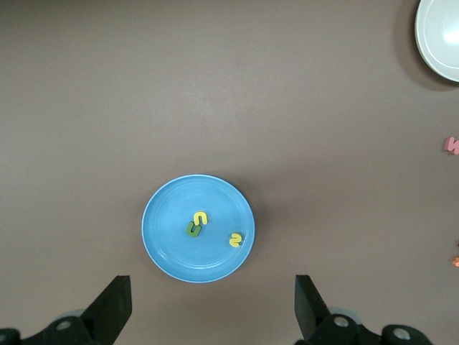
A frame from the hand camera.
State whether the blue plate at 204,258 appears left or right of the gripper. Answer in a sentence.
The side of the gripper that the blue plate at 204,258 is on is the left.
Along the approach axis only, how far from the fingertips to the blue plate at 204,258? I need it in millimeters. Answer in a sentence.
The forward offset of the blue plate at 204,258 from the gripper's fingertips along the approach axis is 342 millimetres.
